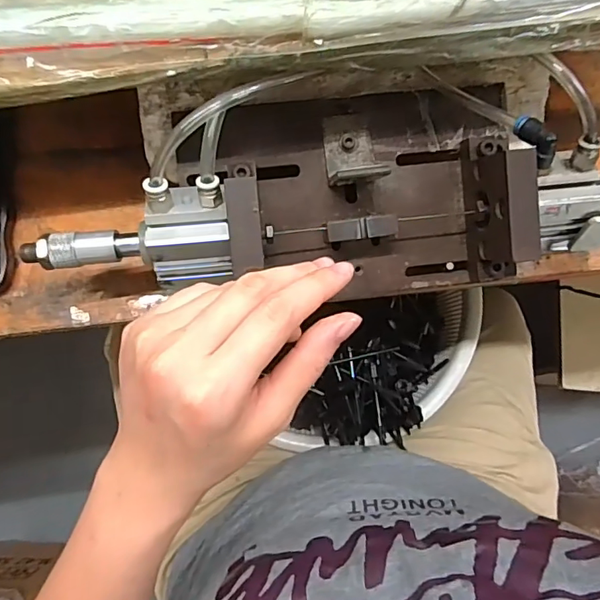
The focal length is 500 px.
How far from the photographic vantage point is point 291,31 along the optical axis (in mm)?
270

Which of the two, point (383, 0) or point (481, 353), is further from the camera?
point (481, 353)

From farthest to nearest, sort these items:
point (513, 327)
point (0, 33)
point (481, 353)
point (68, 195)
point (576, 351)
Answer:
point (576, 351)
point (513, 327)
point (481, 353)
point (68, 195)
point (0, 33)

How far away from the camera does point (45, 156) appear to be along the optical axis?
40.2 cm

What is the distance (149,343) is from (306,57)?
0.613ft

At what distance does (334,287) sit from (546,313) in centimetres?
88.7

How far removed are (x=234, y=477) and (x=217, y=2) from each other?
16.61 inches

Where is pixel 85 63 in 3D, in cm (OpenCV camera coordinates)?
(-11.8, -13.0, 26.9)

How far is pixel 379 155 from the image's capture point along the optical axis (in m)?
0.363

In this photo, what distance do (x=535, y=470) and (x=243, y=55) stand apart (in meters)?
0.478

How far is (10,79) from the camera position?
272 millimetres

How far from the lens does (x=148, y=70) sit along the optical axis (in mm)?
276

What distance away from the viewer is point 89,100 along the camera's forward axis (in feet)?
1.388

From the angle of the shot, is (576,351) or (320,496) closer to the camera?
(320,496)

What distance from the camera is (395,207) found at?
37.2cm

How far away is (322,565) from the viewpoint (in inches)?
9.53

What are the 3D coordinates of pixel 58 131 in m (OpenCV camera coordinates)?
(-0.208, -0.146, 0.425)

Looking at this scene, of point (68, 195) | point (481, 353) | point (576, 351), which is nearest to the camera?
point (68, 195)

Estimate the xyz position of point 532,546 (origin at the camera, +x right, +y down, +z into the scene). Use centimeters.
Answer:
(10.8, 11.4, 23.5)

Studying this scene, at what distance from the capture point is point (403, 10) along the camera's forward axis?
0.888ft

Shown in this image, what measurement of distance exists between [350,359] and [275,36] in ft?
1.090

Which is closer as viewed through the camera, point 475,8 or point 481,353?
point 475,8

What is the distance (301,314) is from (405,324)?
39.0 centimetres
